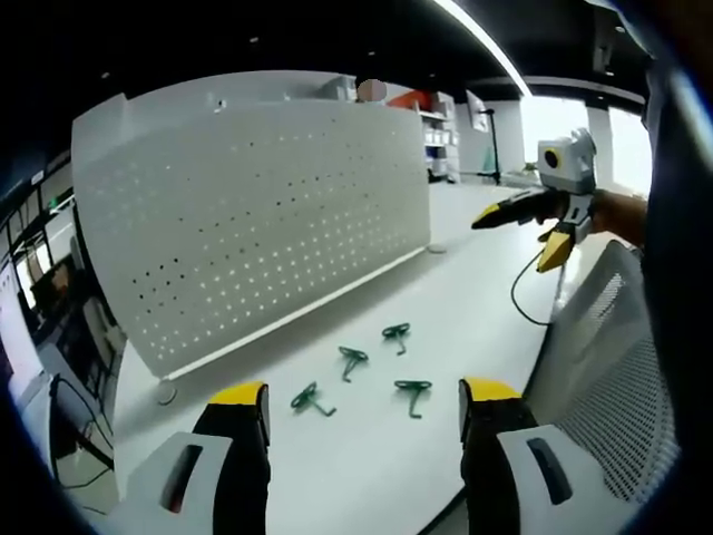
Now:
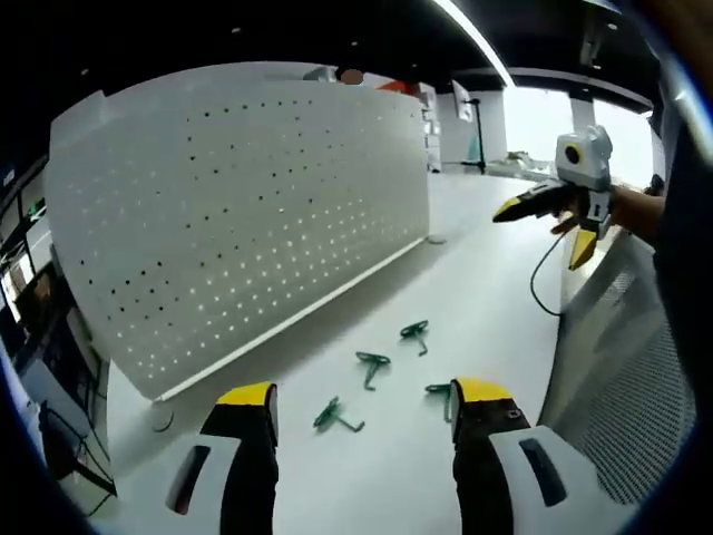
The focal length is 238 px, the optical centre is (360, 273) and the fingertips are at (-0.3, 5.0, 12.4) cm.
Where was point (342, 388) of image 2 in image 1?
[321, 378]
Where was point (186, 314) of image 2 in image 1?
[196, 305]
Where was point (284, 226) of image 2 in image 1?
[285, 233]
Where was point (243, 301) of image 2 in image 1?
[246, 297]
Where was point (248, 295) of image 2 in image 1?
[251, 293]
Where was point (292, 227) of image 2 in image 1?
[292, 235]
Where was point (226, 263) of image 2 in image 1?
[233, 263]
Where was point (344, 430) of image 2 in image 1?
[318, 414]
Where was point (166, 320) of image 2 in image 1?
[178, 309]
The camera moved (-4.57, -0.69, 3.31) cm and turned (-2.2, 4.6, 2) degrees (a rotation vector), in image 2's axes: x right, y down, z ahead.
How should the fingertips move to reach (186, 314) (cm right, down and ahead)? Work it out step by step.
Match in image 1: (196, 305)
Lens distortion: large, but it mostly cancels out here
With the camera's turn undone = (196, 305) rotated by (2.2, -4.6, -2) degrees = (168, 304)
Parallax in x = 168 - 186 = -18 px
Pixels from centre = 168 - 360 = -192 px
Depth = (focal length * move right - pixels from centre * move ahead) / parallax = (238 * (-4.57) - (-192) * 3.31) / (-18) = (-1087.66 - (-635.52)) / (-18) = -452.14 / (-18) = 25.1 cm
Right of the camera ~ -23.2 cm
Down from the camera ~ 5.6 cm
From the fingertips = (right, down, depth) - fingertips = (-23.2, 5.6, 25.1) - (-0.3, 5.0, 12.4) = (-22.9, 0.6, 12.7) cm
Between the fingers? no
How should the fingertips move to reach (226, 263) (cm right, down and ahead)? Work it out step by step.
Match in image 1: (233, 263)
Lens distortion: too large to triangulate
Depth by eye ~ 27.3 cm
Right of the camera ~ -17.4 cm
Down from the camera ~ -1.2 cm
From the fingertips = (right, down, depth) - fingertips = (-17.4, -1.2, 27.3) - (-0.3, 5.0, 12.4) = (-17.1, -6.2, 14.9) cm
Between the fingers? no
